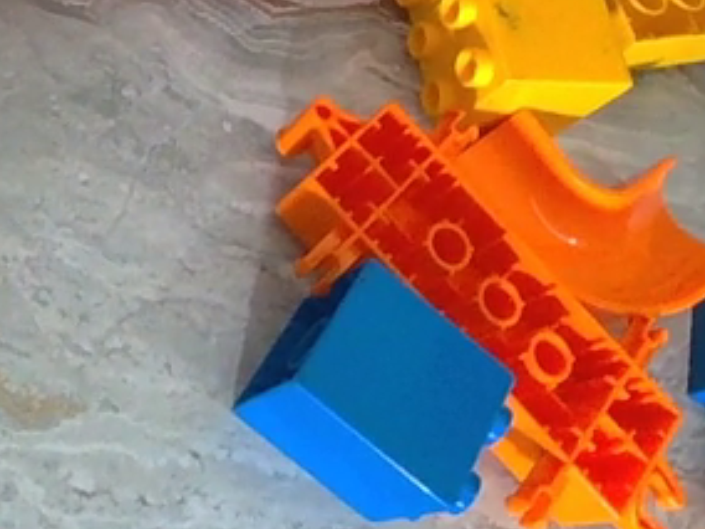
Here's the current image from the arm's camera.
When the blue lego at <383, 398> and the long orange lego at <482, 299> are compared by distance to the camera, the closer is the blue lego.
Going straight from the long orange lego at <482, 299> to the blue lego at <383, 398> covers 40 mm.
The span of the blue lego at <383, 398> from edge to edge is 49 mm.
